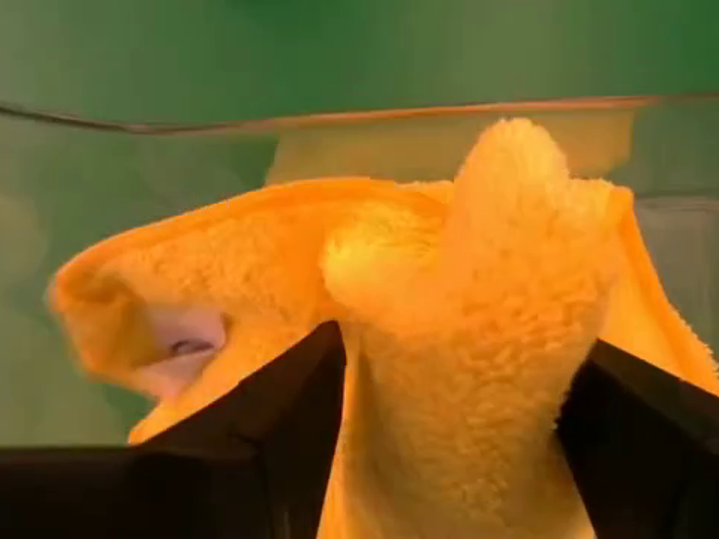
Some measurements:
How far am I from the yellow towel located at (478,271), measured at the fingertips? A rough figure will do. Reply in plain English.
Right now, the yellow towel located at (478,271) is 3 centimeters from the gripper tips.
